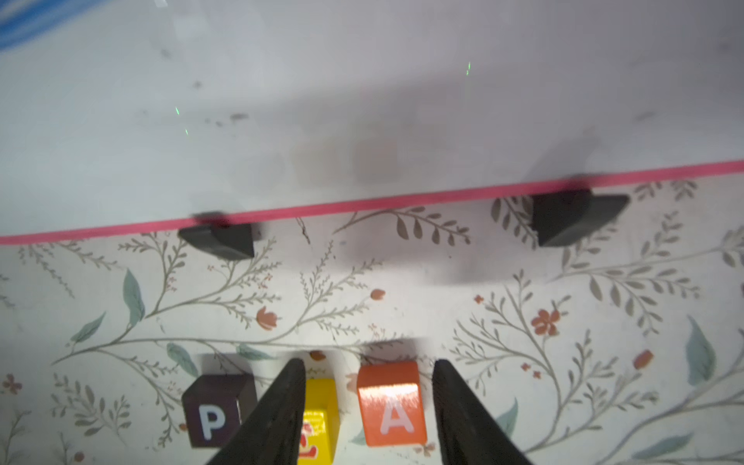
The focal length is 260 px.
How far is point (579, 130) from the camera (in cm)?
7.2
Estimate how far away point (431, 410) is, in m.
0.135
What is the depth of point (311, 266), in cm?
12.8
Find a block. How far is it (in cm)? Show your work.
Position in the image: (388, 386)
Edge pixels: (360, 409), (422, 401)
Span in pixels = √((422 - 360)² + (409 - 401)²) = 63 px
Real span ≈ 2.9 cm
Distance from the camera = focal length · real span / span in pixels = 260 · 2.9 / 63 = 12.0 cm
